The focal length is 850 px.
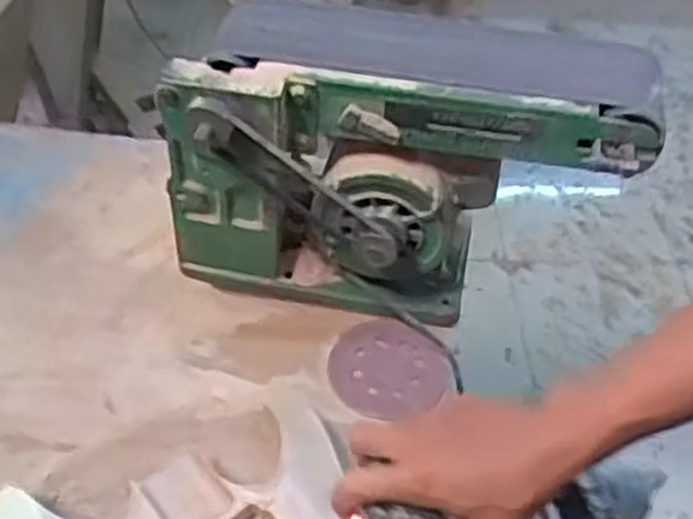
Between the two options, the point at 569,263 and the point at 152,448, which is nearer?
the point at 152,448

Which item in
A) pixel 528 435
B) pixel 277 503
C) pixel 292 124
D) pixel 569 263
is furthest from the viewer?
pixel 569 263

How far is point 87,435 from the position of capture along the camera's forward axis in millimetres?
792

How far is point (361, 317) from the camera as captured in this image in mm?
902

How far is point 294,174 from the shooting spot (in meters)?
0.787

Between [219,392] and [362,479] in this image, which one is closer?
[362,479]

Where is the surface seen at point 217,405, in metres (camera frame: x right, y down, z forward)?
(-0.125, 0.141, 0.823)

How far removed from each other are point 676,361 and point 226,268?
0.536 metres

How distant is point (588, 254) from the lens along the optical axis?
2.023 m

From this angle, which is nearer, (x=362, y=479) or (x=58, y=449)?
(x=362, y=479)

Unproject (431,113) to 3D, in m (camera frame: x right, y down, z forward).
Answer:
(0.075, -0.129, 0.747)

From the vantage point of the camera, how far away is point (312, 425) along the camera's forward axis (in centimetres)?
78.7

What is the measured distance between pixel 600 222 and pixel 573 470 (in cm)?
163.5

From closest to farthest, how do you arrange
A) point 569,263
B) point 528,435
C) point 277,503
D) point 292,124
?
point 528,435, point 277,503, point 292,124, point 569,263

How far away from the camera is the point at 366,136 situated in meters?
0.770

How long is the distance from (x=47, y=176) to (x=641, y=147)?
671 mm

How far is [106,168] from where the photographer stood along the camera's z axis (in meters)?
1.036

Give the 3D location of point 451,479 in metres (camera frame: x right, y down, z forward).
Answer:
(0.065, 0.137, 0.525)

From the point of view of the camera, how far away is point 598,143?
726 mm

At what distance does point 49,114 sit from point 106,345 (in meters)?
1.483

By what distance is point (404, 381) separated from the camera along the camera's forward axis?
0.851m

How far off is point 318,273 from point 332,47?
255 millimetres

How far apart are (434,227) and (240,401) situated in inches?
10.00
